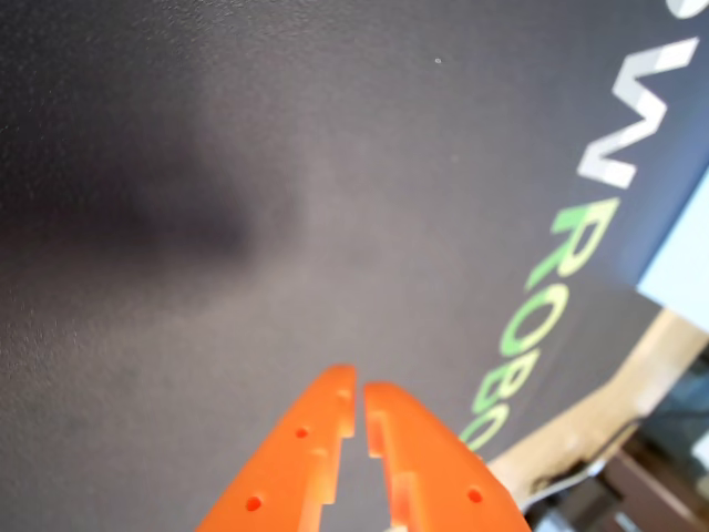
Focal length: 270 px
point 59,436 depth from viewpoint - 0.12 metres
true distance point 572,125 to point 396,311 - 0.19 metres
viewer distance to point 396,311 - 0.20 metres
